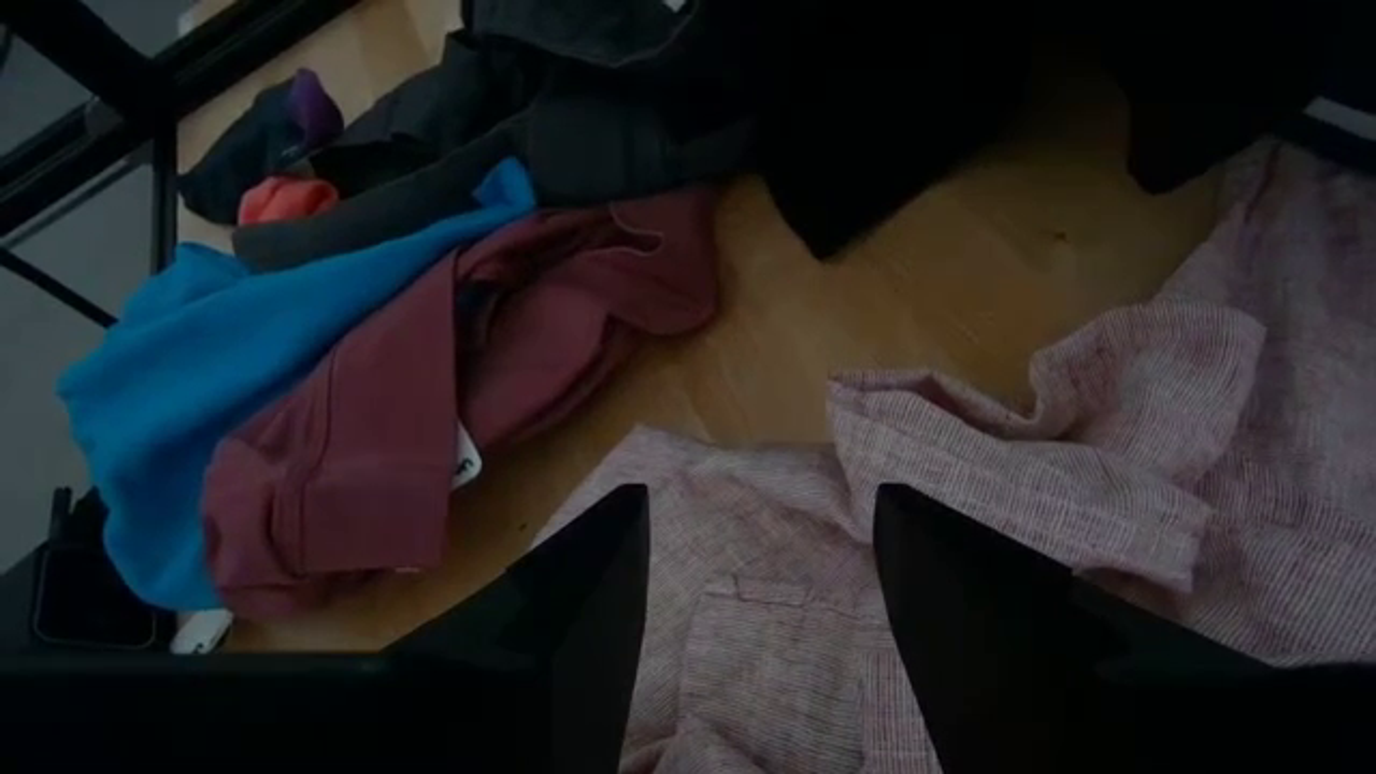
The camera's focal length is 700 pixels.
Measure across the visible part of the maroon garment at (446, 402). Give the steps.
Physical size ≈ 22.9 cm
Edge pixels: (222, 593), (697, 189)
Apparent size = √((697 − 222)² + (593 − 189)²) = 624 px
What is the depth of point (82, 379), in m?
0.25
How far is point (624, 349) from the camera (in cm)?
26.8
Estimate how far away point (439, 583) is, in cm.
27.2
